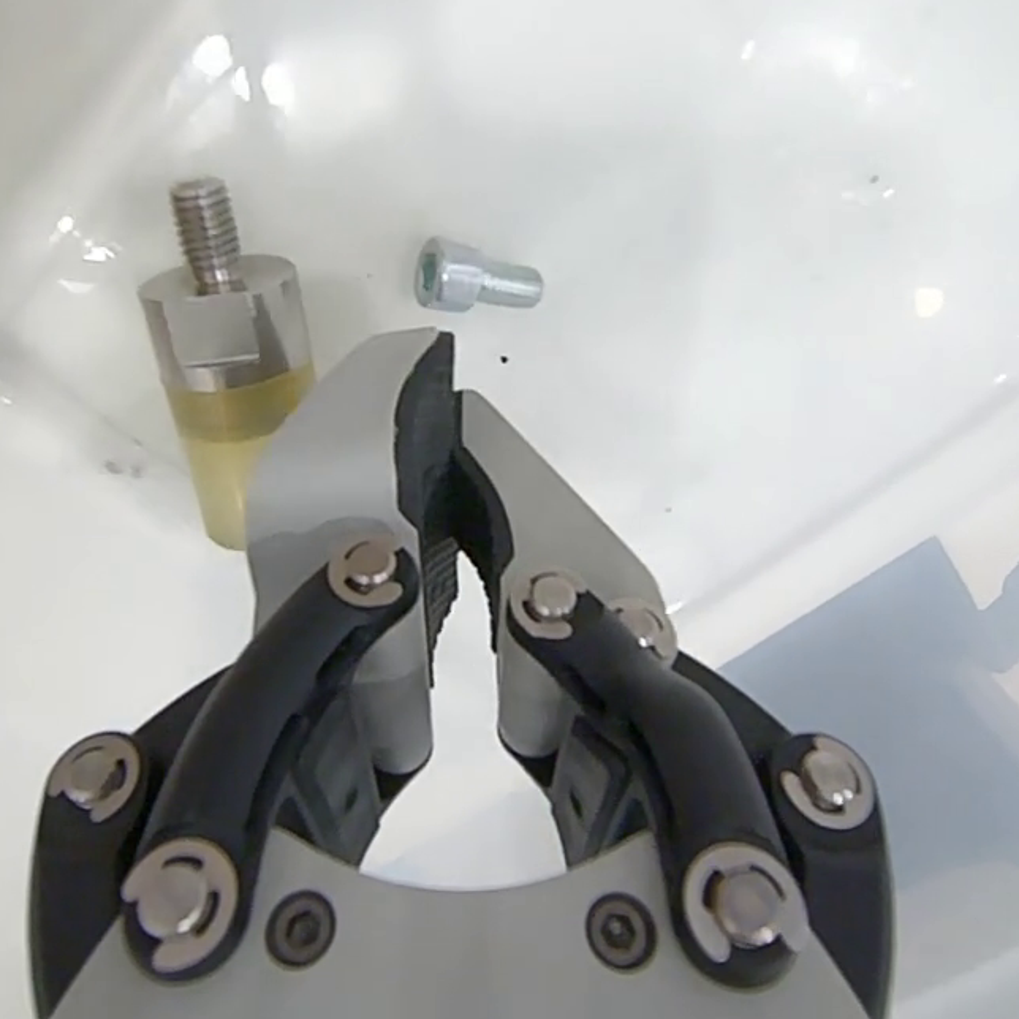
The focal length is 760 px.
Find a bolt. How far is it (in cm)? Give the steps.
Pixel: (456, 279)
Edge pixels: (416, 270), (543, 286)
Apparent size = √((543 - 416)² + (286 - 270)²) = 128 px
Physical size ≈ 2.4 cm
Depth = focal length × physical size / apparent size = 760 × 2.4 / 128 = 14.2 cm
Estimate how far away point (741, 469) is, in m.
0.173
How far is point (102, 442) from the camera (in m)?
0.142
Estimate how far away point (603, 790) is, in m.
0.080
